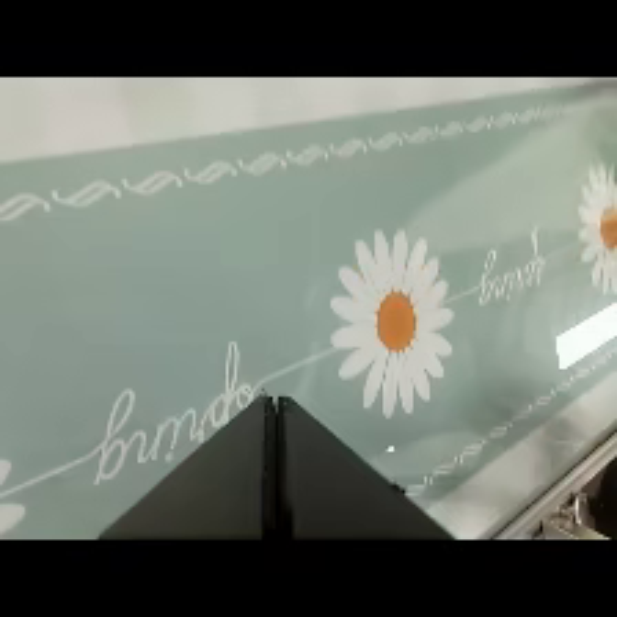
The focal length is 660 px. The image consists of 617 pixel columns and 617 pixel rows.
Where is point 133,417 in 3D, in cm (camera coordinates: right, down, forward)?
(-7.4, 4.7, 32.1)

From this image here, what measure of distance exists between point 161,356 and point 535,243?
35.3 cm

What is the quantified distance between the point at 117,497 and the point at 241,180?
176 mm

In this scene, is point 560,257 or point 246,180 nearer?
point 246,180

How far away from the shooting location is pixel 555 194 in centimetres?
56.4

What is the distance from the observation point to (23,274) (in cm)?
28.9

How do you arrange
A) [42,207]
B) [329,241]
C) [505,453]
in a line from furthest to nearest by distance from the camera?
[505,453] → [329,241] → [42,207]

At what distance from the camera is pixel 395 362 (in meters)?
0.436

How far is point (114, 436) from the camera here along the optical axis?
315 millimetres

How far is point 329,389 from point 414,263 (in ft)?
0.371

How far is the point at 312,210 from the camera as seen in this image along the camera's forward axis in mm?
393

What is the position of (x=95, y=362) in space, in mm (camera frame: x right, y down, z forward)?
(-90, 20, 309)

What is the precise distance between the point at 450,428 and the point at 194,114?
27.9cm

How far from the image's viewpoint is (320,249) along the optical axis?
0.397m

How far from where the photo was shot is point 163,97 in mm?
331

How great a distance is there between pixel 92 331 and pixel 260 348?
97 mm

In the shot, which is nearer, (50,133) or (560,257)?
(50,133)

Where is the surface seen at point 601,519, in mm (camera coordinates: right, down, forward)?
(269, 171, 566)

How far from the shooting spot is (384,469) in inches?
16.89

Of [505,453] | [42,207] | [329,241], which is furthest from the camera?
[505,453]

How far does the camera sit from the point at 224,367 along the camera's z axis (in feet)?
1.159

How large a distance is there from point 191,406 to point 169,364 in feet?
0.083

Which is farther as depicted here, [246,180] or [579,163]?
[579,163]
